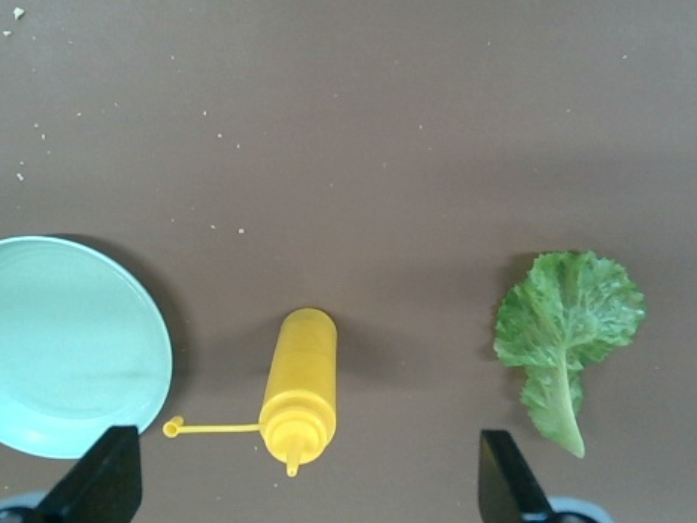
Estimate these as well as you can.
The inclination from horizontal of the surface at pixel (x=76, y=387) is 1 deg.
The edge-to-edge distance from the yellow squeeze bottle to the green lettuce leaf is 13cm.
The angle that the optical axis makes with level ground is 72 deg.
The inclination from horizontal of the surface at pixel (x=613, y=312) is 22 deg.
